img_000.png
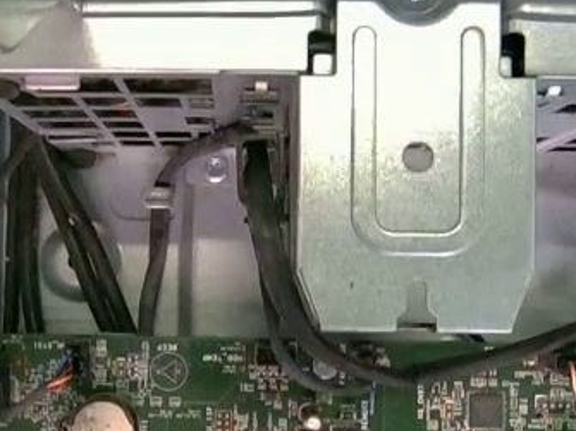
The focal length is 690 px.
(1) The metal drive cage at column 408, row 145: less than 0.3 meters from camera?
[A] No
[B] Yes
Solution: [B]
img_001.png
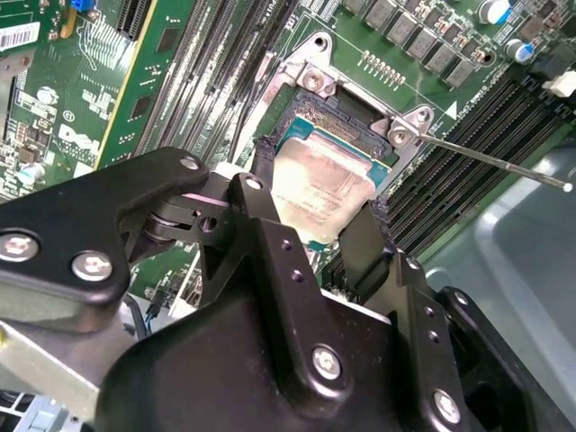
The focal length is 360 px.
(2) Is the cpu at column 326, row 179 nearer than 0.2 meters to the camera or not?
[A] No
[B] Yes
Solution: [B]
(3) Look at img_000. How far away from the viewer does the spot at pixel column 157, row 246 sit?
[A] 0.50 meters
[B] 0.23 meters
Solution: [B]
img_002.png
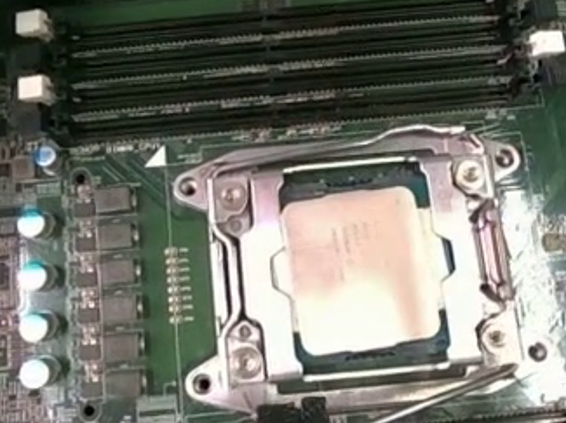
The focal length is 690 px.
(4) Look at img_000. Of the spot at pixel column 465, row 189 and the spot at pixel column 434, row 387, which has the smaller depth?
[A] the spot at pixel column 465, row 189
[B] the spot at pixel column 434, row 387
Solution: [A]
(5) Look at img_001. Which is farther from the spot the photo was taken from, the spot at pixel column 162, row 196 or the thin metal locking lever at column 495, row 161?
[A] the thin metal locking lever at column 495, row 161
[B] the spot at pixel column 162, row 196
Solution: [A]
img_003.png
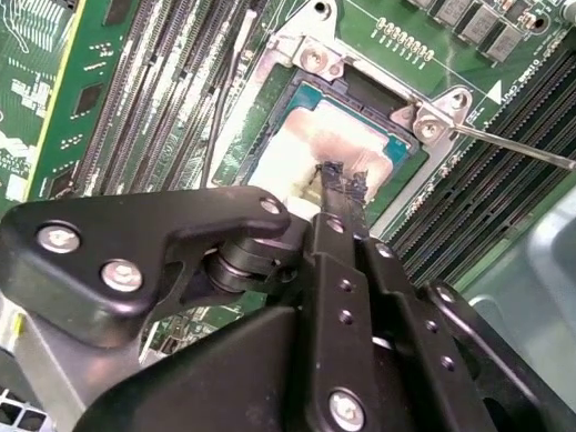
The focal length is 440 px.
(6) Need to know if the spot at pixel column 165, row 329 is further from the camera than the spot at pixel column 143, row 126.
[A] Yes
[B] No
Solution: [A]
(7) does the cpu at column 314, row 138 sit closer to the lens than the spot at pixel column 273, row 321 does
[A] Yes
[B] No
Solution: [B]
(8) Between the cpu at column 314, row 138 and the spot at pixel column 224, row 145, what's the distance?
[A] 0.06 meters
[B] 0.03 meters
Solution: [B]
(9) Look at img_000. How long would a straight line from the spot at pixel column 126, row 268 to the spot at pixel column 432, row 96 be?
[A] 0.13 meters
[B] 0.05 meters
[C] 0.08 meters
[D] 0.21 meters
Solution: [A]
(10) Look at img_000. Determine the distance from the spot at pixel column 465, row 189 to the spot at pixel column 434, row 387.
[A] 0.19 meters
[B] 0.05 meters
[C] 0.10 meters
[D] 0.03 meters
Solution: [C]
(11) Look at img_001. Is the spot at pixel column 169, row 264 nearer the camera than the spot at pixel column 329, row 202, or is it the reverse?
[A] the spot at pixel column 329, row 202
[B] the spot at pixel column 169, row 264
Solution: [A]
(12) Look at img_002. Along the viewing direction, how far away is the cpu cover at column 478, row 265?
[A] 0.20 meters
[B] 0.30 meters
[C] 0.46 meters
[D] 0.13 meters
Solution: [A]
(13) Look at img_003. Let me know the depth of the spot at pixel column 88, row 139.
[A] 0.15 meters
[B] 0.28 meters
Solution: [A]
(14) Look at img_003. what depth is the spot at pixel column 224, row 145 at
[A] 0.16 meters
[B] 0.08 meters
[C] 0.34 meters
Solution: [A]
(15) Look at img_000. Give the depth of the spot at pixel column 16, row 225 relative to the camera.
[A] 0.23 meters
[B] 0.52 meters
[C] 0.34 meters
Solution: [A]
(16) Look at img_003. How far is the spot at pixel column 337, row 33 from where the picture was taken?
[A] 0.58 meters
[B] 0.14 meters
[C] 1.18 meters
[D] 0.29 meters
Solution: [B]
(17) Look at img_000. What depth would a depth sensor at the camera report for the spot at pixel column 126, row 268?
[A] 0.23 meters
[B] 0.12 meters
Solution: [A]
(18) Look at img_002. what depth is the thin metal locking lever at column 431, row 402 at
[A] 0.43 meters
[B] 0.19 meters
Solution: [B]
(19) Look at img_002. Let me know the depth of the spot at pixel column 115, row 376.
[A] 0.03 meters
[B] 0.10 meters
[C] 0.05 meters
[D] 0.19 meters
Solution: [D]
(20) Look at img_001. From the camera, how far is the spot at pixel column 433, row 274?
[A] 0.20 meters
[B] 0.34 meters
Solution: [A]
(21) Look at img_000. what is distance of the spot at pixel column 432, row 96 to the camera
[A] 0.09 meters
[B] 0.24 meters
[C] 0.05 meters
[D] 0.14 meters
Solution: [D]
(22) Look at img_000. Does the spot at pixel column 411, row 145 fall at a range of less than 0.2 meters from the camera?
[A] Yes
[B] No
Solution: [A]
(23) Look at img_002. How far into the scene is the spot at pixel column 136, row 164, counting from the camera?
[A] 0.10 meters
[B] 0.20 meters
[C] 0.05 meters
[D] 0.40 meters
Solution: [B]
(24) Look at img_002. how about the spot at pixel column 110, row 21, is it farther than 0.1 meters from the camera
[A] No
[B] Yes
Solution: [B]
